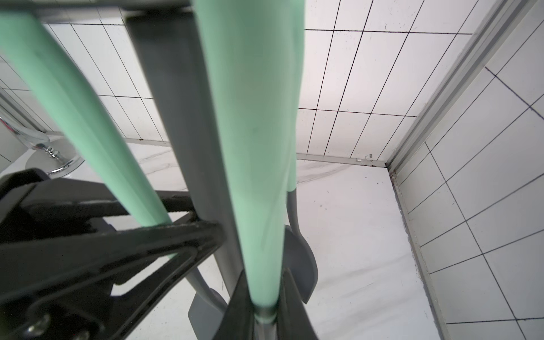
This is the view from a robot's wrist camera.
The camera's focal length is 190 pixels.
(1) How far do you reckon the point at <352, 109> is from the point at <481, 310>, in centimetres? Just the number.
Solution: 40.1
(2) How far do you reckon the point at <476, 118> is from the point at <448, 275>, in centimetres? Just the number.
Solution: 28.0
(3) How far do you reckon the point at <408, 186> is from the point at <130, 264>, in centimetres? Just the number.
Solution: 61.2
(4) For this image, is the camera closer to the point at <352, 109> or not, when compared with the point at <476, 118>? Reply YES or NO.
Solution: NO.
